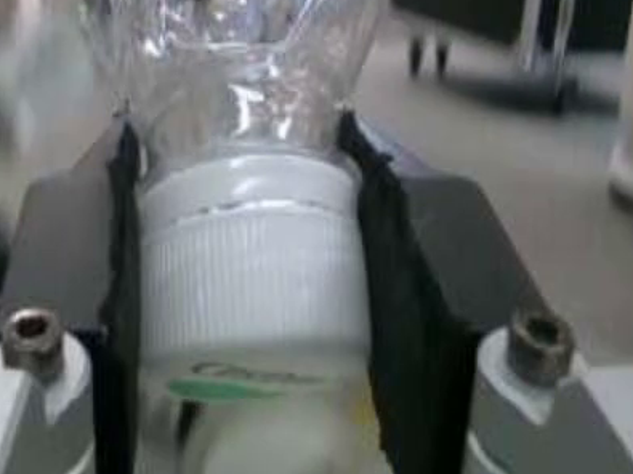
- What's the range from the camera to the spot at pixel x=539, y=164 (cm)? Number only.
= 205.8
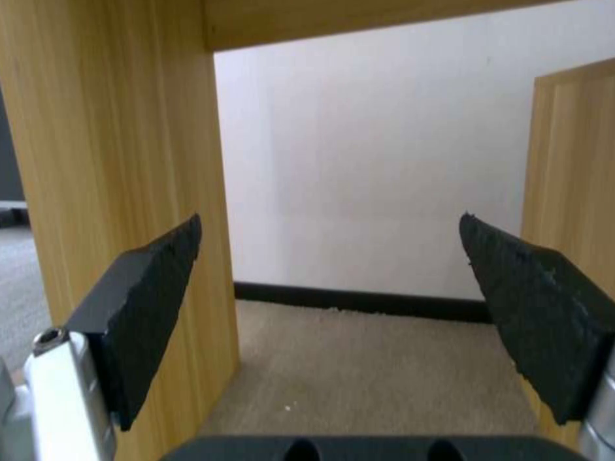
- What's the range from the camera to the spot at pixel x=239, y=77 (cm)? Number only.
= 92.3
